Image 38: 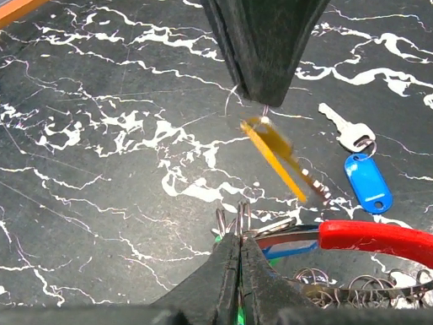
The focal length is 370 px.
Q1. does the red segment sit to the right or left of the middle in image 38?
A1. right

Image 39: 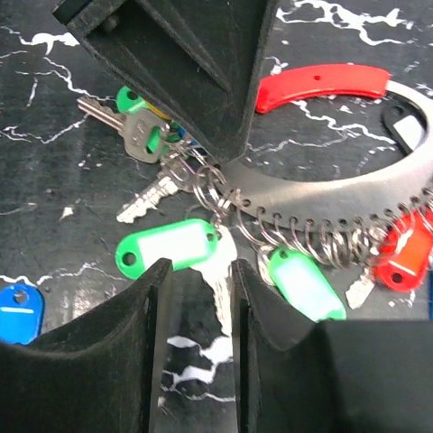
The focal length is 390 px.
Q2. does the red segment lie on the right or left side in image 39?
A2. right

